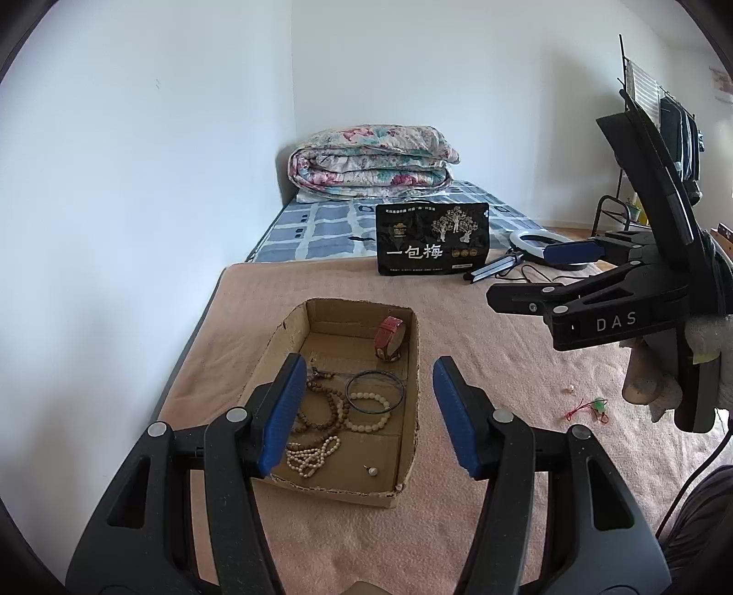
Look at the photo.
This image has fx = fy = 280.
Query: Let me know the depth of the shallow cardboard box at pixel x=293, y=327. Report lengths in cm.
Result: Around 38.6 cm.
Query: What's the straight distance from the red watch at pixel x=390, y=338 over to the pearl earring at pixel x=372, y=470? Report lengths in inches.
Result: About 6.4 in apart.
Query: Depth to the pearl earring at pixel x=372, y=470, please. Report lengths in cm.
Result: Somewhere near 24.4 cm.
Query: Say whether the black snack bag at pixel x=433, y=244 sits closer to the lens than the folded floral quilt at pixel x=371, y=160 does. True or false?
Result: True.
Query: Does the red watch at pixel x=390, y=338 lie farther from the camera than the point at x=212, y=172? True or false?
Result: False.
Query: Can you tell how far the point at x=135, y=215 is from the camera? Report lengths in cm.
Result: 29.1 cm, roughly.
